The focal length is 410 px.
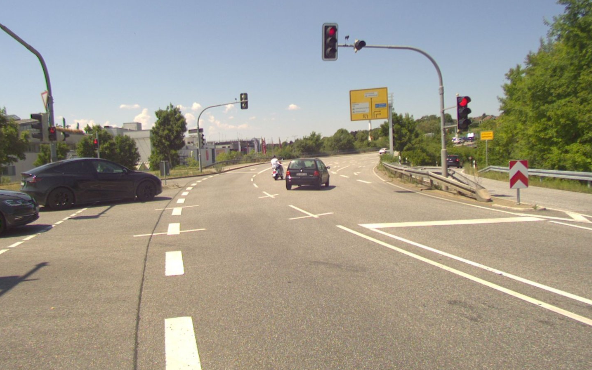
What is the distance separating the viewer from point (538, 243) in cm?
758

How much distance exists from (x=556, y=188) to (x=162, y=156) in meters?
49.2

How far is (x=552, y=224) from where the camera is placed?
31.6 feet

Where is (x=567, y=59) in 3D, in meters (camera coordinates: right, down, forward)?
(13.75, -6.27, 21.94)

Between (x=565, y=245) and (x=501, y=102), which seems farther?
(x=501, y=102)

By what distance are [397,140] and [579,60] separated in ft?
117

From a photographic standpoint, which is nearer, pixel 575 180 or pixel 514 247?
pixel 514 247

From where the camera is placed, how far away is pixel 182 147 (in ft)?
160

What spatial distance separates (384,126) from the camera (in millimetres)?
59268

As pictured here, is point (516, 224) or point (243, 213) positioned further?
point (243, 213)

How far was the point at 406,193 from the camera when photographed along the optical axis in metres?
18.4

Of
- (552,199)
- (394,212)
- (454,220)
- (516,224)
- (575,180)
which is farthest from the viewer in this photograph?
(575,180)

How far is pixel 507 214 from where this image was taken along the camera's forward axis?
11.2 meters

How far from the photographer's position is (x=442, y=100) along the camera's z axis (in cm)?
1666

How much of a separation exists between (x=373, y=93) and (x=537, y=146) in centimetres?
2663

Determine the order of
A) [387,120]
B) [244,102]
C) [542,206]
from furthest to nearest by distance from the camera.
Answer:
[387,120] > [244,102] > [542,206]

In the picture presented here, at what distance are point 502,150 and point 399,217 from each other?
25269 mm

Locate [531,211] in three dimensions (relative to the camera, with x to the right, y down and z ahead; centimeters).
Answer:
(619, 67, 1154)

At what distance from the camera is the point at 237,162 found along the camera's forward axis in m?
73.7

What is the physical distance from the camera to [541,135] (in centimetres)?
2194

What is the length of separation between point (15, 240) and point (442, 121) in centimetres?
1486

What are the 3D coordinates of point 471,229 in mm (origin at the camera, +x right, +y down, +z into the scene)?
(3583, 884, 8895)

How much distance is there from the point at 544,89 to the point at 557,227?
50.2ft
